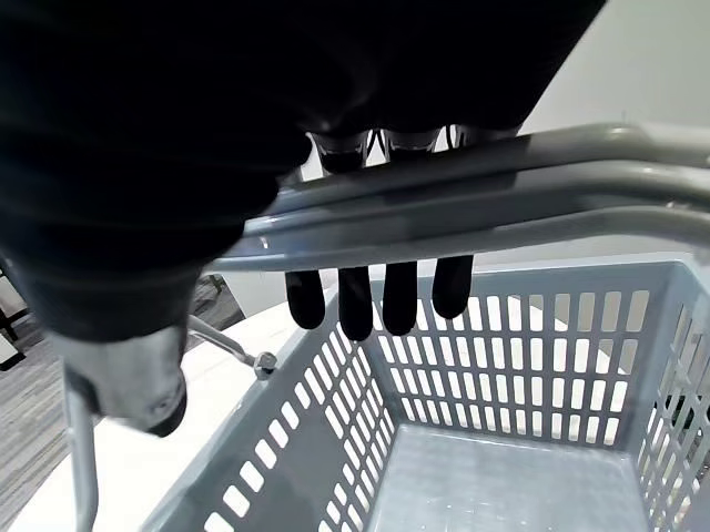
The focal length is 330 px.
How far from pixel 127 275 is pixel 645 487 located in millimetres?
335

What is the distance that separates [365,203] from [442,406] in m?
0.300

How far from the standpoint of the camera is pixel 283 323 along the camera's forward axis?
0.638 meters

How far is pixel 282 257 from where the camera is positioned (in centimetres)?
8.0

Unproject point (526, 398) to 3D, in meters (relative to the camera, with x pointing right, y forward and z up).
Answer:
(0.146, 0.271, -0.097)

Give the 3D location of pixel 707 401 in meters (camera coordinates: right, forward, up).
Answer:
(0.187, 0.169, -0.064)

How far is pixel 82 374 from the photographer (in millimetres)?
72

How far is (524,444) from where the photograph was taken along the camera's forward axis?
29.0 cm

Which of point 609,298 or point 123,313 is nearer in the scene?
point 123,313

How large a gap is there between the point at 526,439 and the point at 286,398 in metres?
0.218

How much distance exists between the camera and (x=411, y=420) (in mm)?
332

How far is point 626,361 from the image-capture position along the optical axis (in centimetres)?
22.6

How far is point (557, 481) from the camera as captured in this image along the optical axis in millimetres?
260

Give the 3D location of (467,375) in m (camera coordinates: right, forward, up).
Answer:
(0.108, 0.298, -0.086)

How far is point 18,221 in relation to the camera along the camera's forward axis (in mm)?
49

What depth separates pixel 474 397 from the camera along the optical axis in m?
0.296

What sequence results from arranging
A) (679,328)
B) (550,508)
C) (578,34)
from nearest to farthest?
1. (578,34)
2. (679,328)
3. (550,508)

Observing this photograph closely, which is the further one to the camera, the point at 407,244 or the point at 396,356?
the point at 396,356

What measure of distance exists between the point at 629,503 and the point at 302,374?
0.250 metres

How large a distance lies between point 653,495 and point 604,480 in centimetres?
3.8

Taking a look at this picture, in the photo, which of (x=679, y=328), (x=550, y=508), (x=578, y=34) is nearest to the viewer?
(x=578, y=34)

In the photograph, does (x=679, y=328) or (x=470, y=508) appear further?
(x=470, y=508)

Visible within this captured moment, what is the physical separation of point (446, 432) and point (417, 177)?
12.36 inches
